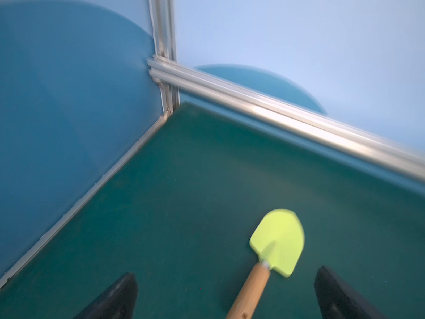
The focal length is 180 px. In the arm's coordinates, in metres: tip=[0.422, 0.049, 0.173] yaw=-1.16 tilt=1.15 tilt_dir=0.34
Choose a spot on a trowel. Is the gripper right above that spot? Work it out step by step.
Trowel: pixel (277, 242)
Where the gripper would land: (199, 311)
Gap right in the image: about 0.116 m
Gap up in the image: about 0.081 m
Image right, in the arm's axes = (cos(yaw), sin(yaw)) = (cos(-1.16), sin(-1.16)) = (0.399, -0.917)
Image up, in the arm's axes = (-sin(yaw), cos(yaw)) = (0.917, 0.399)
Move = gap right * image right + gap up * image up = 0.116 * (0.399, -0.917) + 0.081 * (0.917, 0.399) = (0.121, -0.074) m
Target = tip + move = (0.422, 0.049) + (0.121, -0.074) = (0.543, -0.025) m
Distance to move = sqrt(0.121^2 + (-0.074)^2) = 0.142 m
Lined up (within 0.02 m)? 0.142 >= 0.02, so no
